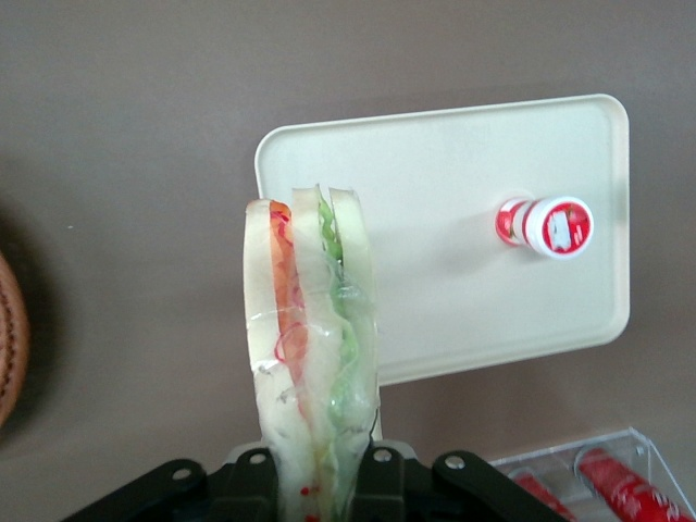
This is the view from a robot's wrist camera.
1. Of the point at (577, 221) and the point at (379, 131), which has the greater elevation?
The point at (577, 221) is higher.
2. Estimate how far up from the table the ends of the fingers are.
I'd estimate 10.1 in.
